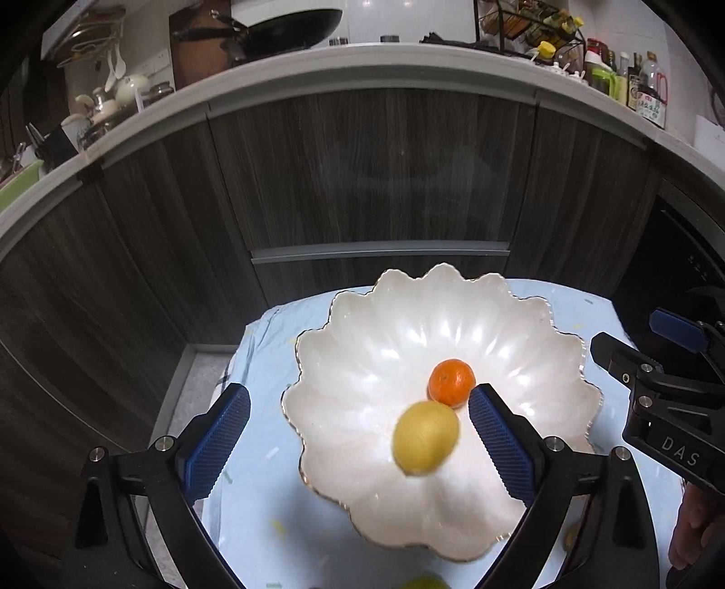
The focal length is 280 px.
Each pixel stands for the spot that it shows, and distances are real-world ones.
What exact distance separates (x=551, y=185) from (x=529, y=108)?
17.0cm

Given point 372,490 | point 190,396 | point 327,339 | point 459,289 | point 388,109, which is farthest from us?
point 190,396

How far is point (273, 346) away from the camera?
320 millimetres

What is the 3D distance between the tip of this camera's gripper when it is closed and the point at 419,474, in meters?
0.145

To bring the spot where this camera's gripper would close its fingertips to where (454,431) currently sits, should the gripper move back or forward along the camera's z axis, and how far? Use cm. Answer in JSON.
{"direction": "forward", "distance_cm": 6.7}

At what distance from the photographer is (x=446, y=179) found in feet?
1.486

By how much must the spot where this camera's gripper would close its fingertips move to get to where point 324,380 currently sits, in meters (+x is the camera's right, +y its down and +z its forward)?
(-0.031, 0.032, 0.118)

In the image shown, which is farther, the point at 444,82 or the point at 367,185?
the point at 367,185

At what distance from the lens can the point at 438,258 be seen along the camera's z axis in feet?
1.879

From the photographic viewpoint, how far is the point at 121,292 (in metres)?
0.546

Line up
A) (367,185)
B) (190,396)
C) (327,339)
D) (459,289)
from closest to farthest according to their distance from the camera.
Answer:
(327,339)
(459,289)
(367,185)
(190,396)

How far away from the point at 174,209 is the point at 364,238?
0.430 m

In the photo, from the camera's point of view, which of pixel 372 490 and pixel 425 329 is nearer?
pixel 372 490

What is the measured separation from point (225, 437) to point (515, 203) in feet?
1.937

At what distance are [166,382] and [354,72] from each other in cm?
95.4

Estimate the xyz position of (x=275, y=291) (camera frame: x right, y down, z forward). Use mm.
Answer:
(-203, -41, 661)

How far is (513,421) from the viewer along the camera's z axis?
0.252 feet

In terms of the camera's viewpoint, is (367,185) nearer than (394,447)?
No

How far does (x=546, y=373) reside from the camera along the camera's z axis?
0.238 meters

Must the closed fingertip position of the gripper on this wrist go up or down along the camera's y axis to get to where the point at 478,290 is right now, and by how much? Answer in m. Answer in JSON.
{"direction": "up", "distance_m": 0.054}

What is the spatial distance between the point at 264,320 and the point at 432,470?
0.880 feet

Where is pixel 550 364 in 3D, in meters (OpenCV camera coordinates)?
(0.200, 0.060, 0.238)

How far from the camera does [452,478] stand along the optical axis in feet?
0.666

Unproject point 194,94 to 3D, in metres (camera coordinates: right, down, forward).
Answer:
(-0.281, -0.365, 0.309)

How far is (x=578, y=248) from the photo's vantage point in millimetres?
523

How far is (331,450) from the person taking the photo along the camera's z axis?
206mm

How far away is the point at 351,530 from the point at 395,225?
1.643 feet
